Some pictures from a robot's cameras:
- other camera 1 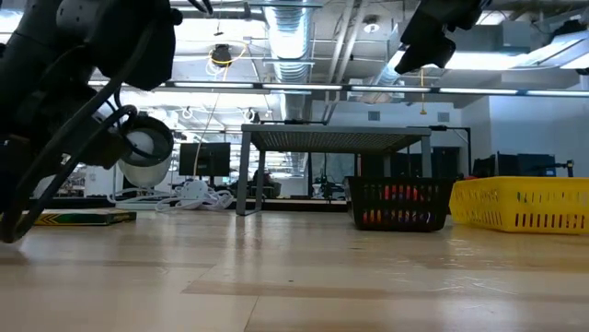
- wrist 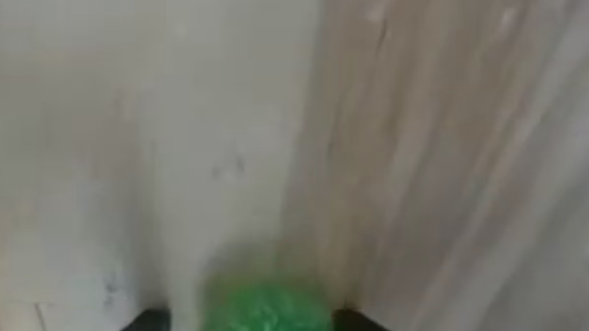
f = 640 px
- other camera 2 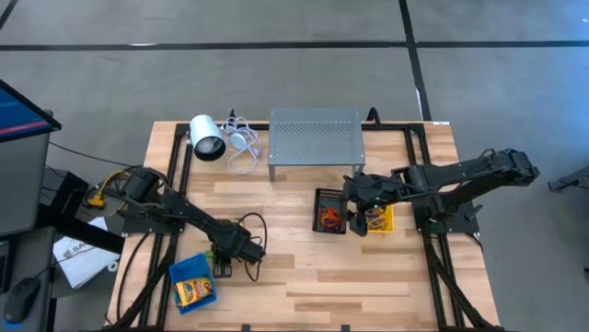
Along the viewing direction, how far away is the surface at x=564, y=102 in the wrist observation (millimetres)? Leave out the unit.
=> 76
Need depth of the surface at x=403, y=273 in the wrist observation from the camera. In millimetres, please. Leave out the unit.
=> 89
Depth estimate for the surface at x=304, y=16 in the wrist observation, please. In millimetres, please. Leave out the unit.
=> 65
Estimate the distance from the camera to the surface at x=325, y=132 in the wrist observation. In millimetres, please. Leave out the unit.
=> 73
